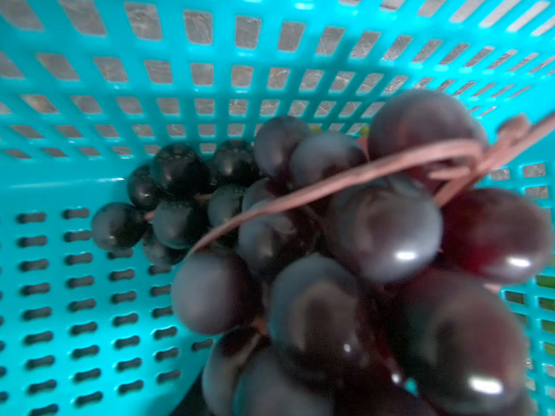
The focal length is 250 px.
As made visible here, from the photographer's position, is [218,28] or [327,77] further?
[327,77]

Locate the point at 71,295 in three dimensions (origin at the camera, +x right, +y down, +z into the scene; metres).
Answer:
(-0.099, 0.039, 0.124)

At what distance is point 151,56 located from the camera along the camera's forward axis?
75 mm

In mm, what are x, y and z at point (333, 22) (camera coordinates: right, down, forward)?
(17, -53, 72)

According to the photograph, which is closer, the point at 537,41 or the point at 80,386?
the point at 537,41

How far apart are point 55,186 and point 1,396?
88mm

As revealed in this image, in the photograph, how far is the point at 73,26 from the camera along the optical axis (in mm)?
65

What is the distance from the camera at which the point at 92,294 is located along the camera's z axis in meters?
0.127

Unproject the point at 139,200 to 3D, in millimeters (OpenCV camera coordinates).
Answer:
(-63, -3, 116)

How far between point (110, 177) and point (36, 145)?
0.097ft

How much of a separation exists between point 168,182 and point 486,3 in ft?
0.426

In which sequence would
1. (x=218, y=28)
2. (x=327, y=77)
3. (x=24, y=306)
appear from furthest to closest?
1. (x=24, y=306)
2. (x=327, y=77)
3. (x=218, y=28)

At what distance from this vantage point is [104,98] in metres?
0.089

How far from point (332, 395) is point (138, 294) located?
0.115 meters

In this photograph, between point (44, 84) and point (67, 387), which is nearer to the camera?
point (44, 84)

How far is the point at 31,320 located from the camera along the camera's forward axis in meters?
0.120

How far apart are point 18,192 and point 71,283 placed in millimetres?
46

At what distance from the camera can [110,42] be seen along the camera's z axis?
0.069 metres

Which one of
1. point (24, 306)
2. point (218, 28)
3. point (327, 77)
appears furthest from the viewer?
point (24, 306)

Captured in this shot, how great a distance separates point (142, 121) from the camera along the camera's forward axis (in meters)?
0.108

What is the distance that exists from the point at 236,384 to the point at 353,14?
10.3cm

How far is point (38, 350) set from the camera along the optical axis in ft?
0.393

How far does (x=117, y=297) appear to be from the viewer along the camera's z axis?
5.24 inches
